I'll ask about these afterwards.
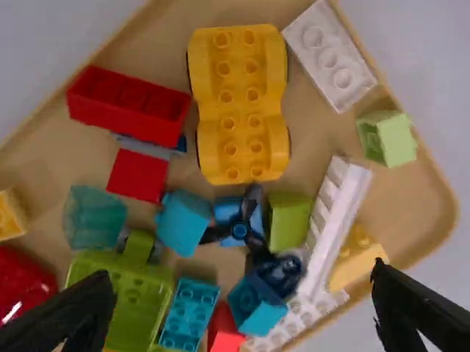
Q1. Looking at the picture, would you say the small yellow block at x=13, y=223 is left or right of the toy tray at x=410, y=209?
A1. left

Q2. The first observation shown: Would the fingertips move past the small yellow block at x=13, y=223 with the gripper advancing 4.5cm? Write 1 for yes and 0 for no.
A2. 0

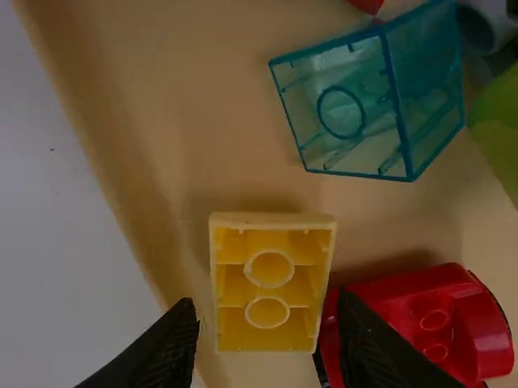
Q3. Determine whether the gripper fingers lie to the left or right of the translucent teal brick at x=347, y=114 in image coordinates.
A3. left

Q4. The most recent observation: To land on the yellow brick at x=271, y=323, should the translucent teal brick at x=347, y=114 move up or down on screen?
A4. down

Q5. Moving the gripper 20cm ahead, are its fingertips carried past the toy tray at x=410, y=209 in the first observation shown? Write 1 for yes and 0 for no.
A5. 1

